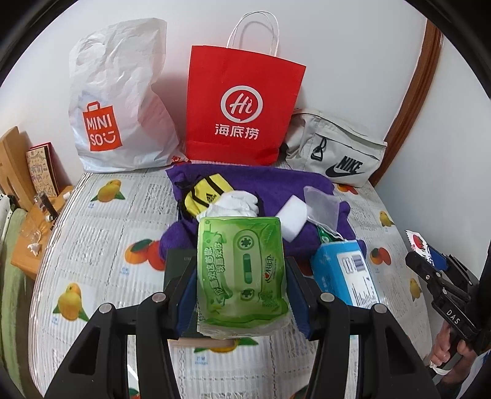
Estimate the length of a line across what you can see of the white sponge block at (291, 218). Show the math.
True size ≈ 5.2 cm
Endpoints: (280, 209), (302, 227)
Size in pixels = √((302 − 280)² + (227 − 209)²) = 28 px
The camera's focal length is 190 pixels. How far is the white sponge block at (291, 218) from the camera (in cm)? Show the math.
Distance = focal length × true size / size in pixels = 190 × 5.2 / 28 = 35.3 cm
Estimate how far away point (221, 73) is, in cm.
28.5
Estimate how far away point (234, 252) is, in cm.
10.8
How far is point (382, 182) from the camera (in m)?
0.637
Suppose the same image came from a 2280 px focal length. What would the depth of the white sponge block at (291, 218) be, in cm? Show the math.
Distance = focal length × true size / size in pixels = 2280 × 5.2 / 28 = 423.4 cm
